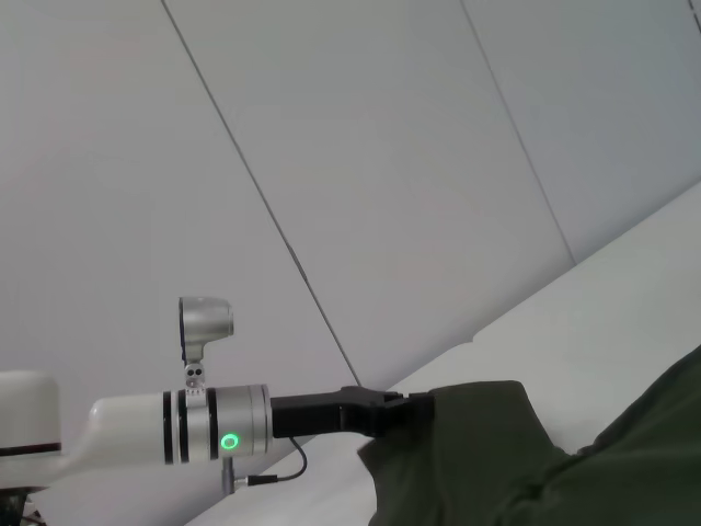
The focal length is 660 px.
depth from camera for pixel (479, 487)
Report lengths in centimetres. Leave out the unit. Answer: 52.8
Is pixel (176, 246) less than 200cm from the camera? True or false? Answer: True
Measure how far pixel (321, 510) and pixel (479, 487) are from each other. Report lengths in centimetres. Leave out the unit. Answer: 19.4
